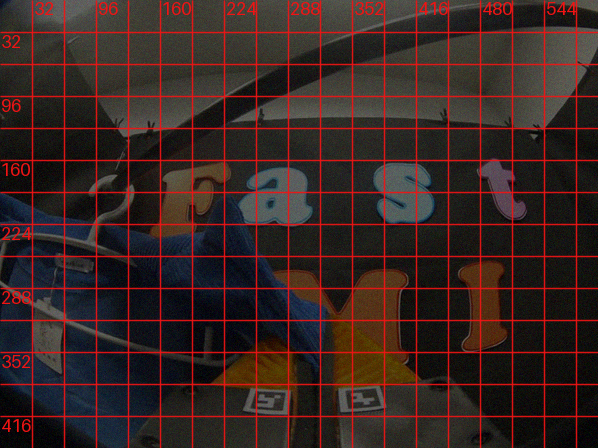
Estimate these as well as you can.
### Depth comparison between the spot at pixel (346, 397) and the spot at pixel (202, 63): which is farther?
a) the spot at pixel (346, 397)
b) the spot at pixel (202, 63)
b

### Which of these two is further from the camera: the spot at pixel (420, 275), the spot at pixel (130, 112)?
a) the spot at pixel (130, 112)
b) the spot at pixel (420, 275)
a

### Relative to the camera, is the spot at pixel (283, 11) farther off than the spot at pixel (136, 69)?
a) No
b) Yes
a

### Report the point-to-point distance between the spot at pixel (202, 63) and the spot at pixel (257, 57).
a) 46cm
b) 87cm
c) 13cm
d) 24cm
a

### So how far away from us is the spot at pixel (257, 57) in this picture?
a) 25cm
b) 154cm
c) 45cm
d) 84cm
b

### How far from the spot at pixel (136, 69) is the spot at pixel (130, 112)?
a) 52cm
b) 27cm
a

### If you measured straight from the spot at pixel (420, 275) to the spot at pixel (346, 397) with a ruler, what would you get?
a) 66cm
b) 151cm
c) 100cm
a

